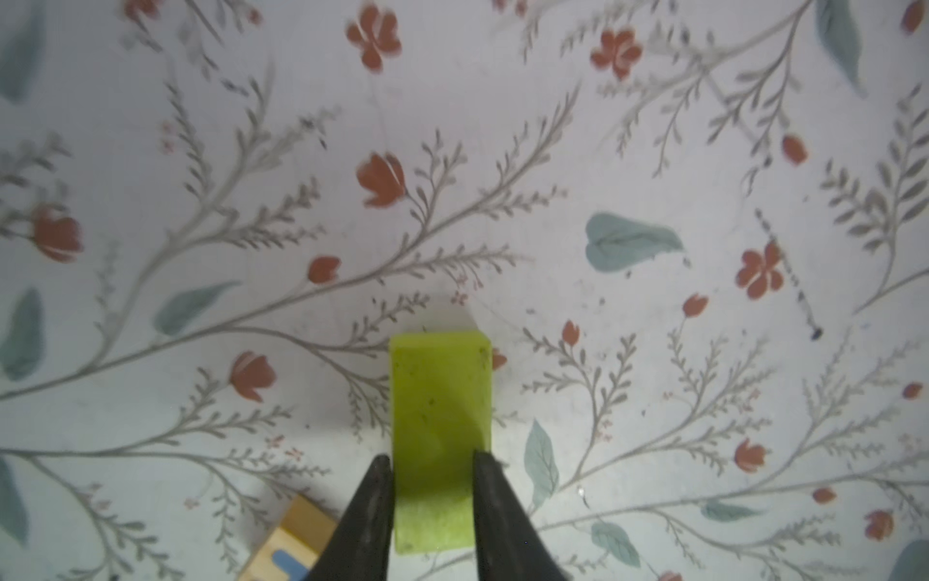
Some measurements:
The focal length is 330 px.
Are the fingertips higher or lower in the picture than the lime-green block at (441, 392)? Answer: lower
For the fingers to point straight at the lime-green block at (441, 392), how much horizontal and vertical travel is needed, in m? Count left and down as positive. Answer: (-0.002, -0.020)
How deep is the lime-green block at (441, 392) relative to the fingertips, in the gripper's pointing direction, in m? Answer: 0.010
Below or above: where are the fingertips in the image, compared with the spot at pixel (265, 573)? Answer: above
